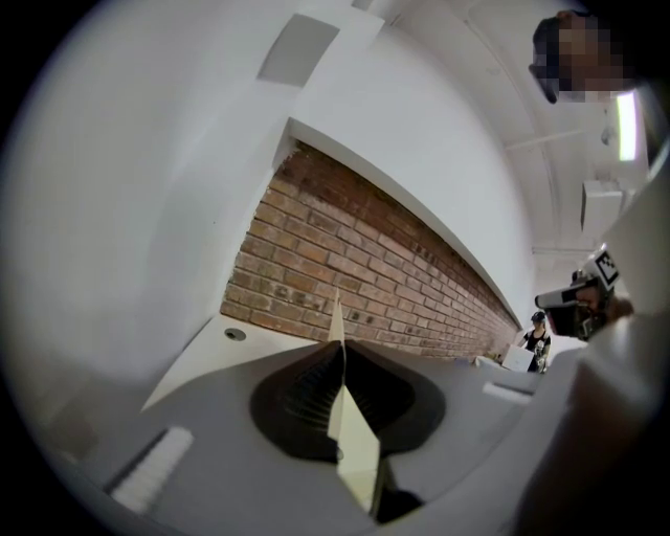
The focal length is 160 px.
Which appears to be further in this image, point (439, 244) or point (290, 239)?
point (439, 244)

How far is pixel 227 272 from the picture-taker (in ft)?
1.514

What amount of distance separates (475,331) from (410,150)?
1.651 meters

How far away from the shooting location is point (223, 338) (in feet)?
1.198

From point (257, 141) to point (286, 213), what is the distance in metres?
0.254

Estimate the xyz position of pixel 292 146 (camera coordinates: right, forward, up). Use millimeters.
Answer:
(-169, 495, 453)

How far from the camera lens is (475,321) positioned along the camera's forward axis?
113.6 cm

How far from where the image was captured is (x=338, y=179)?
57.9cm

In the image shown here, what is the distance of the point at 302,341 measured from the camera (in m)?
0.561

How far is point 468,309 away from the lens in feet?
3.410

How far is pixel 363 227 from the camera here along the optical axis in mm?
637

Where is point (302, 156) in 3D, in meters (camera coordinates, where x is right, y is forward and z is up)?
(-0.135, 0.520, 0.419)

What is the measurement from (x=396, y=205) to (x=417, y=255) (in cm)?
27.7

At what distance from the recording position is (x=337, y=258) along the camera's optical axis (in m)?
0.608

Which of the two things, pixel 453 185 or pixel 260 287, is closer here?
pixel 260 287

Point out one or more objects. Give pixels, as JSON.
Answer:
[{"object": "thin cream cover", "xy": [336, 313]}]

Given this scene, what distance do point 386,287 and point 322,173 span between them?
1.835 ft

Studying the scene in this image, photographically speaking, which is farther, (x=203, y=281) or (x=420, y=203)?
(x=420, y=203)
